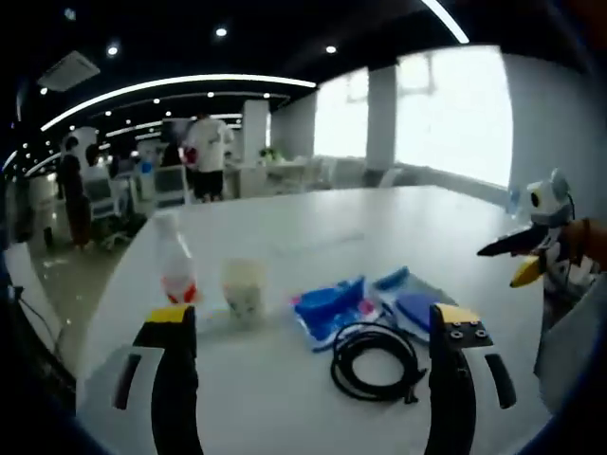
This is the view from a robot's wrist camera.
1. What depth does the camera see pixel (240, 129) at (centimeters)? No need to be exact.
548 cm
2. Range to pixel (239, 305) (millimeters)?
243 mm
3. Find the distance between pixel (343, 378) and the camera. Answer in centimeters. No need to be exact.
18 cm
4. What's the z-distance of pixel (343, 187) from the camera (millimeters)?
2543 mm
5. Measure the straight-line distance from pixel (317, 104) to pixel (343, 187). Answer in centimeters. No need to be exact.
282 cm
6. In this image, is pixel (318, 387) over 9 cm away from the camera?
yes
